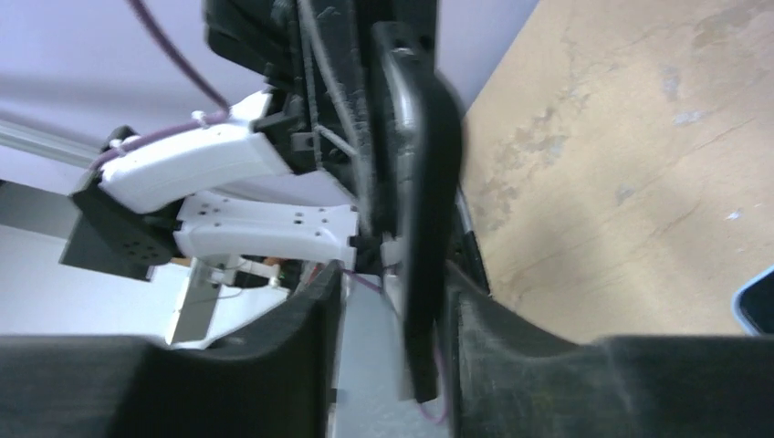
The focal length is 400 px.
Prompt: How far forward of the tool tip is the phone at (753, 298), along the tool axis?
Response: 2.0 cm

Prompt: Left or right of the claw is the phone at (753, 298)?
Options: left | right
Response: right

